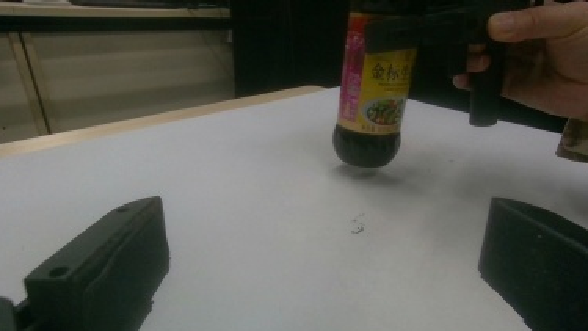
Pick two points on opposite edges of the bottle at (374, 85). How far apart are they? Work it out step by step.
Actual size ≈ 5.8 cm
Edges: (341, 81), (408, 90)
Size in pixels = √((408 - 341)² + (90 - 81)²) = 68 px
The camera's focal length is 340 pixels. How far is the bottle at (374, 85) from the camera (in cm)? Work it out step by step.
Distance from the camera = focal length · actual size / size in pixels = 340 · 5.8 / 68 = 29.0 cm
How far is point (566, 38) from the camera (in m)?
0.240
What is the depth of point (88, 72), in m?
1.346
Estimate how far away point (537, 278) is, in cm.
7.6
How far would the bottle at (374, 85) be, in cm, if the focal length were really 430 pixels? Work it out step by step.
Distance from the camera = focal length · actual size / size in pixels = 430 · 5.8 / 68 = 36.7 cm
